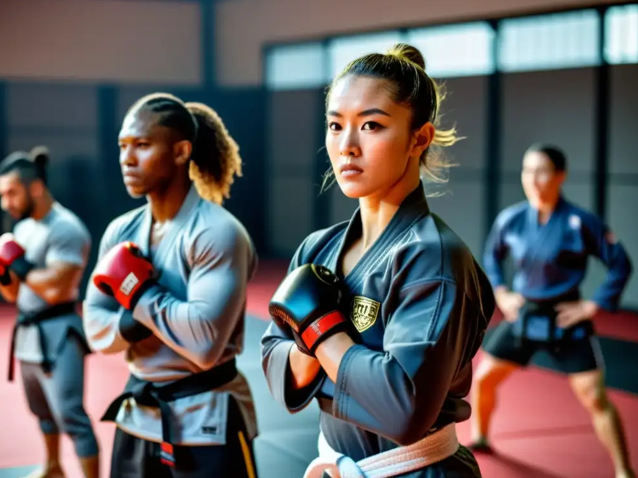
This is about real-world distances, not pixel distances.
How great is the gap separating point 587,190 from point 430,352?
28.1 feet

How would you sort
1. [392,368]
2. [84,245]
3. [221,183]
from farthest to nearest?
[84,245] > [221,183] > [392,368]

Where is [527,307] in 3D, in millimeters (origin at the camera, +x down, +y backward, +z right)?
(383, -4790, 1166)

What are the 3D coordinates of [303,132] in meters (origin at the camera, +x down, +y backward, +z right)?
(-1.64, -13.11, -0.24)

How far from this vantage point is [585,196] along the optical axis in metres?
9.77

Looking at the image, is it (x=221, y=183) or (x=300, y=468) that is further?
(x=300, y=468)

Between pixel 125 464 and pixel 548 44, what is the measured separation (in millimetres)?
8200

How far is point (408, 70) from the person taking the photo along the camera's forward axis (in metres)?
1.91

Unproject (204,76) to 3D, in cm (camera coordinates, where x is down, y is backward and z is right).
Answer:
(-260, -1371, -184)

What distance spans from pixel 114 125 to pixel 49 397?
7740 millimetres

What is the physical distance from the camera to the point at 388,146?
1.86 metres

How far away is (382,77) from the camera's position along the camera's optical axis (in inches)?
73.9

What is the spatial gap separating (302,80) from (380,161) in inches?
443

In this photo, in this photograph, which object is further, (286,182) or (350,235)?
(286,182)

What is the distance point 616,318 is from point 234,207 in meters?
6.59

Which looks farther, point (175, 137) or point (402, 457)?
point (175, 137)

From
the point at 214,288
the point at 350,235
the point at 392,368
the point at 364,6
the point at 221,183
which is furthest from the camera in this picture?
the point at 364,6

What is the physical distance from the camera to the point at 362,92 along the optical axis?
1875mm

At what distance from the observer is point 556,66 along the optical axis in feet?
32.0

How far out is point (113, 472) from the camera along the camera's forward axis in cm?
283

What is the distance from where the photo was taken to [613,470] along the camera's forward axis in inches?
179

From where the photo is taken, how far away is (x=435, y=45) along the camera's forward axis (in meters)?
10.8

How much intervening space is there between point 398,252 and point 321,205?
1120cm
